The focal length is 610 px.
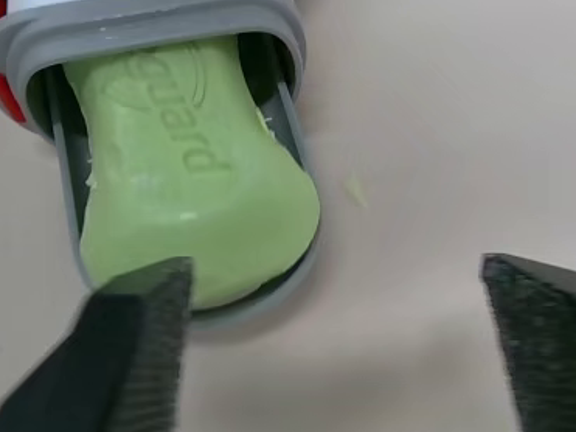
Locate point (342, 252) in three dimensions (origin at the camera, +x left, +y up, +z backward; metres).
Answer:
(-0.013, -0.009, -0.145)

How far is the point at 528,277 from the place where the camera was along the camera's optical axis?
8.6cm

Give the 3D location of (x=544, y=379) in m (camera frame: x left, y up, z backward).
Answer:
(-0.035, -0.022, -0.082)

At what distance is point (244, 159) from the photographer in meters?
0.124

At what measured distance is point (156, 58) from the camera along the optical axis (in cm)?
12.9

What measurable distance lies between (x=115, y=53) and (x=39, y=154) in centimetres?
4.5

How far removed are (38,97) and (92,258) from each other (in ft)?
0.140

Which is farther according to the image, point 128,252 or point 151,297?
point 128,252

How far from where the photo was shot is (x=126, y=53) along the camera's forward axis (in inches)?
5.06

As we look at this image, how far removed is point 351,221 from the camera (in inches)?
5.86

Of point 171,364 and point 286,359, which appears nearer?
point 171,364

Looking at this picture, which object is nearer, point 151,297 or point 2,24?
point 151,297

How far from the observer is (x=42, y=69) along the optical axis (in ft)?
0.454

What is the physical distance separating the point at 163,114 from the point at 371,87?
0.063 meters

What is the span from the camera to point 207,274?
0.122 metres

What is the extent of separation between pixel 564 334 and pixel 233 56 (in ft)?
0.301

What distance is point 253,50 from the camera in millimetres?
147

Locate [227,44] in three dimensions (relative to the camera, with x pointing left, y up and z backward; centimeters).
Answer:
(1.3, 3.8, -13.5)

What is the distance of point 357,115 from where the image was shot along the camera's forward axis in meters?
0.161

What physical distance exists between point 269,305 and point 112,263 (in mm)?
35
